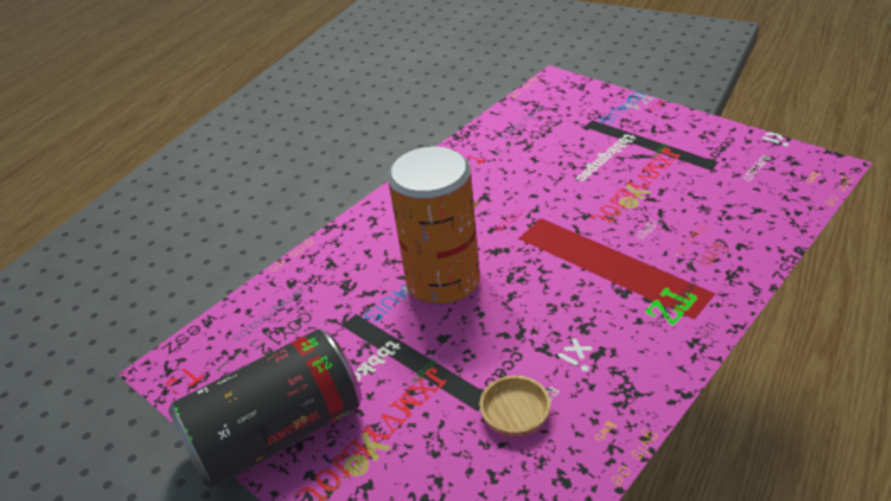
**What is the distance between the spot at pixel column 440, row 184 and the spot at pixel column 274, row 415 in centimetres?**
20.7

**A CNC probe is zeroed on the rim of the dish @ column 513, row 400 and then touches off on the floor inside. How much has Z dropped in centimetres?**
0.9

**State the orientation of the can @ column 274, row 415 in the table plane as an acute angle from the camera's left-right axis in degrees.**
33

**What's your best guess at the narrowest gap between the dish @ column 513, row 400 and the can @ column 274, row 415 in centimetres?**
8.6

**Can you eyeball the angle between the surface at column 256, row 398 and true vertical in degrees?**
62

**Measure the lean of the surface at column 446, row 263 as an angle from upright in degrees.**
0

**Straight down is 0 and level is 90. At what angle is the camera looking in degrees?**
49

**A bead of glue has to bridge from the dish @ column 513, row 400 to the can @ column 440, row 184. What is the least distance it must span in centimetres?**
9.8

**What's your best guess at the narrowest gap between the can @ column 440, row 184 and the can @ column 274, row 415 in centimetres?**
9.6

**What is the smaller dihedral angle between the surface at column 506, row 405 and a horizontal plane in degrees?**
0

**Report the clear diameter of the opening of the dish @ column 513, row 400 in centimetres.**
4.6

